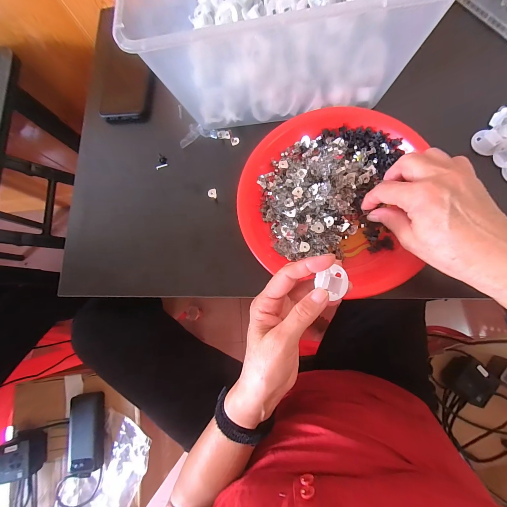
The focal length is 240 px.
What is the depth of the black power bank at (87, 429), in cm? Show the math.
Endpoints: (87, 392), (85, 477)
Actual size ≈ 18.7 cm
Size in pixels = sqrt((87 - 85)^2 + (477 - 392)^2) = 85 px
Distance = focal length * actual size / size in pixels = 240 * 18.7 / 85 = 52.8 cm
